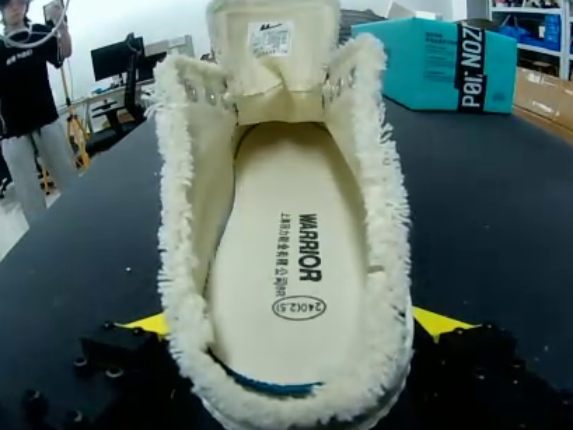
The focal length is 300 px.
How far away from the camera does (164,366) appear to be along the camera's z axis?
0.258ft

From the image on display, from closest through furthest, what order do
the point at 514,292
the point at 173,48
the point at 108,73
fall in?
the point at 514,292 → the point at 108,73 → the point at 173,48

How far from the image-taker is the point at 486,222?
6.42 inches

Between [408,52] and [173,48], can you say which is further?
[173,48]

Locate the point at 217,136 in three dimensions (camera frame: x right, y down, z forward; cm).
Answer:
(-3.0, -3.4, 12.3)

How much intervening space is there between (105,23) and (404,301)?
3930 millimetres

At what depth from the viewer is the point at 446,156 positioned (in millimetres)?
254

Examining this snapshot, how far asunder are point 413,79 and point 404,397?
16.52 inches

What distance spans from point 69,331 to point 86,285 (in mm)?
35

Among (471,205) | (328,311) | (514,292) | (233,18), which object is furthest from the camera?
(471,205)

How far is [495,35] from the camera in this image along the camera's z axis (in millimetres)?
322

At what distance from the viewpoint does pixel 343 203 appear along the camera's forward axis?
12.0cm

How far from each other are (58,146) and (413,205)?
1919 mm

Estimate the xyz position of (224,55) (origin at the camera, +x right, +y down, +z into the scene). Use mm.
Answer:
(-35, -87, 142)

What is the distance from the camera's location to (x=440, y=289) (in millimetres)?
125

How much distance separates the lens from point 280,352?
0.074 m

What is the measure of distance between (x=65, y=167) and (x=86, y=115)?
118.7 cm

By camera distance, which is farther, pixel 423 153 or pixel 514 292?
pixel 423 153

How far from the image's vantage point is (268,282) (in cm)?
9.4

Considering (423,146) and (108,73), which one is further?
(108,73)

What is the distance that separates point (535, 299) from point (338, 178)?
0.123 meters

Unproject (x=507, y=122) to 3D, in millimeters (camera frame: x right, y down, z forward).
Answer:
(361, -146, 364)

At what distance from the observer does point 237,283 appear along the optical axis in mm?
93
